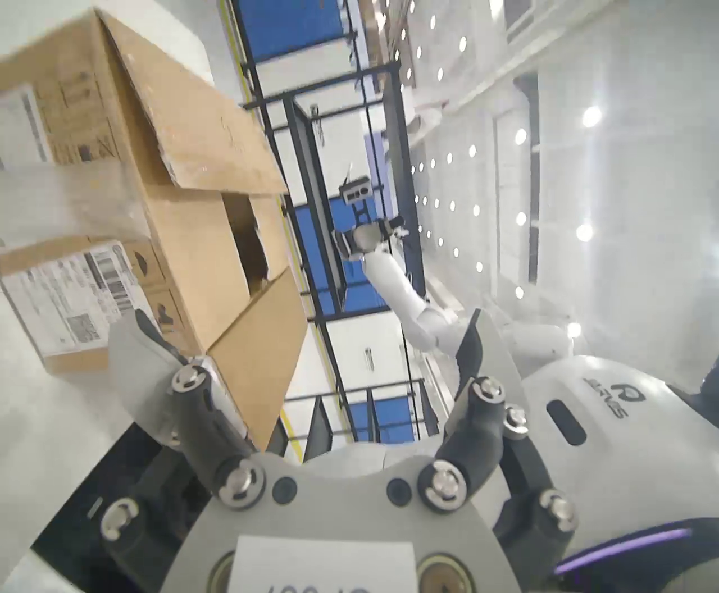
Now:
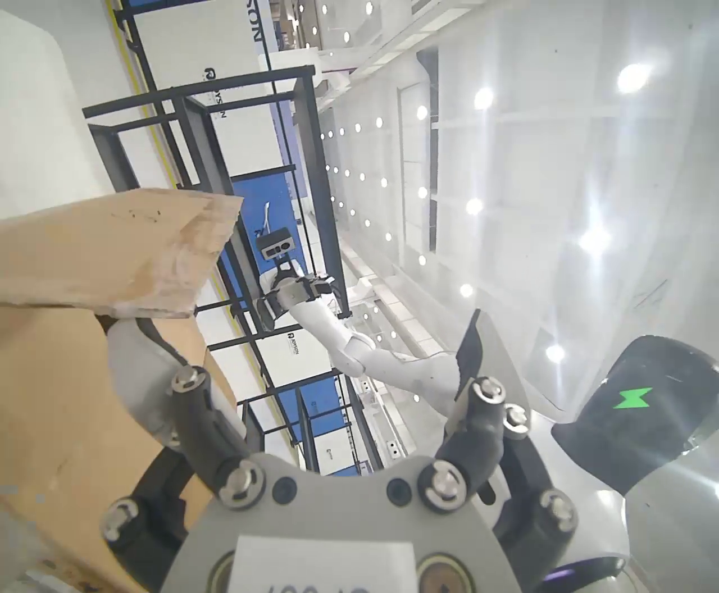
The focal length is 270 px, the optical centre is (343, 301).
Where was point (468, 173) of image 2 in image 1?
[577, 195]
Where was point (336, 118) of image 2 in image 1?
[428, 152]
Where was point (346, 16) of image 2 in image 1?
[440, 55]
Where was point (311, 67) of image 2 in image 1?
[399, 65]
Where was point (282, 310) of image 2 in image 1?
[357, 251]
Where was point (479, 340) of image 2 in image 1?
on the gripper
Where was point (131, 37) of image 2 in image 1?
[256, 87]
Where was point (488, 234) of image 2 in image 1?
[604, 263]
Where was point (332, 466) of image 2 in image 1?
hidden
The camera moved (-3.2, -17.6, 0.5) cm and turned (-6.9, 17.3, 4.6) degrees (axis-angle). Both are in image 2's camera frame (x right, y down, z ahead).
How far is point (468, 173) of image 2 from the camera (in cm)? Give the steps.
Same point in image 1: (577, 195)
Lens distortion: too large to triangulate
Depth by eye ~ 473.6 cm
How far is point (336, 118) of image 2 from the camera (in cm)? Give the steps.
Same point in image 1: (428, 152)
Lens distortion: small
Corrected for the turn = (428, 152) rotated by (6.9, -17.3, -4.6) degrees = (333, 110)
Disparity in y = 110 - 118 = -8 px, too small to triangulate
Depth by eye ~ 645.4 cm
